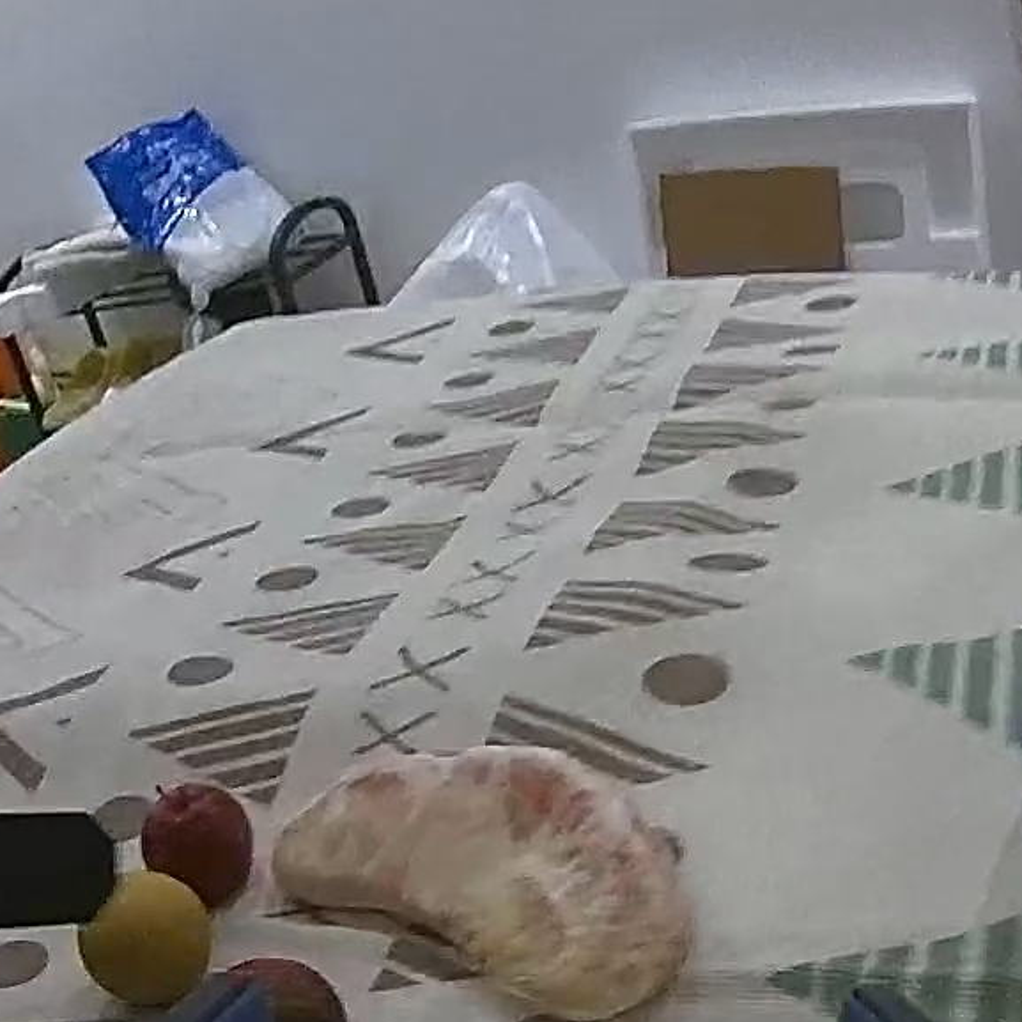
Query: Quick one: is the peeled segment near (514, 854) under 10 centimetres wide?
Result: yes
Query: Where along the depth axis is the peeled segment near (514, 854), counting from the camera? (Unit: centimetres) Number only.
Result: 24.1
